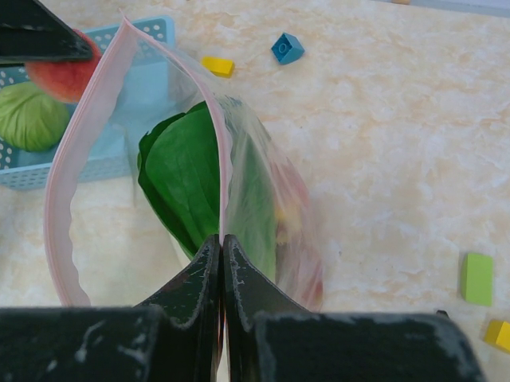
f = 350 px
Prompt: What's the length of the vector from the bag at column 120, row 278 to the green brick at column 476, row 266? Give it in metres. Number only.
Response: 0.428

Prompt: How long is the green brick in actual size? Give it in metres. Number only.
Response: 0.055

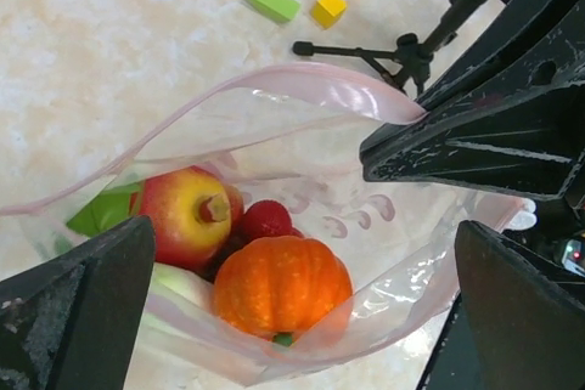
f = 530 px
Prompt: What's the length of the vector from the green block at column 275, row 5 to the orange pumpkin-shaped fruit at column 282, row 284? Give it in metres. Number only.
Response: 0.356

